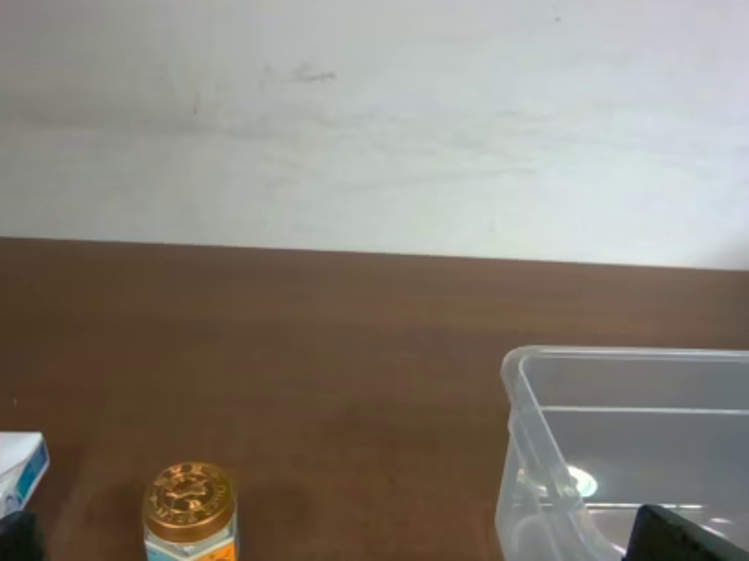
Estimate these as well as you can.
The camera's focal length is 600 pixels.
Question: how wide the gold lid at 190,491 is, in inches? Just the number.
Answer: 1.5

